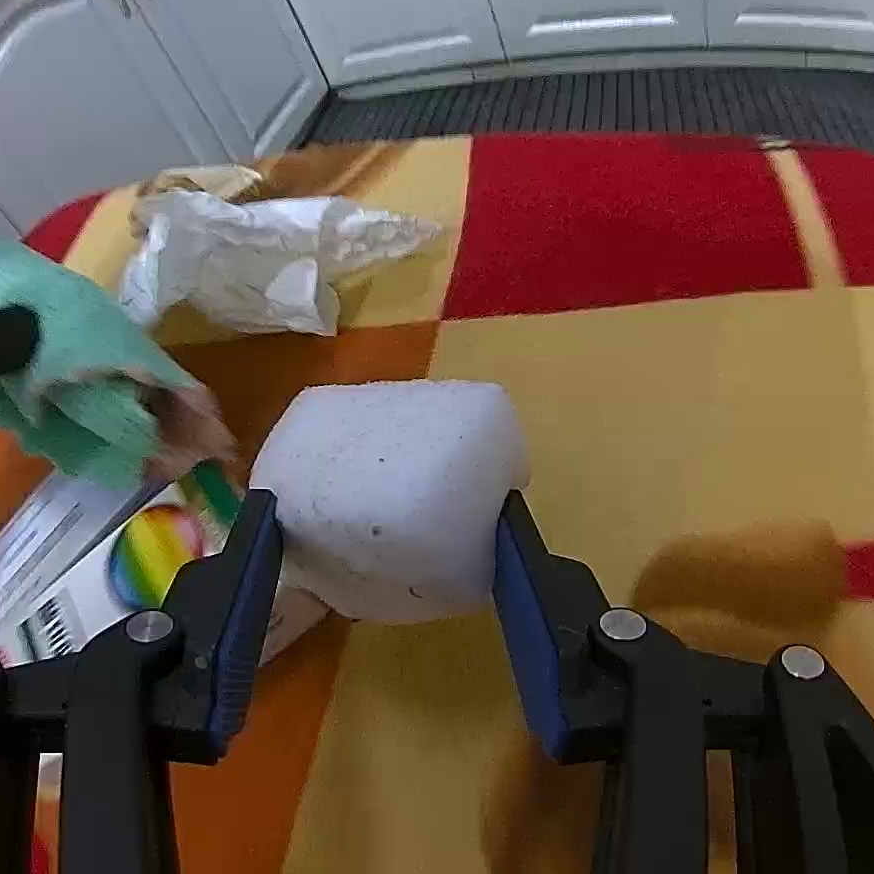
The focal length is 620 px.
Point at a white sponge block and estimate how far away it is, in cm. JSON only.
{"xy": [391, 480], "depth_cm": 11.2}
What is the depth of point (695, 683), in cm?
6.1
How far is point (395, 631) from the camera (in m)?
0.149
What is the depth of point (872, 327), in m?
0.142
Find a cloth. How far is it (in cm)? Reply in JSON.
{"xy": [724, 335], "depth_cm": 16.3}
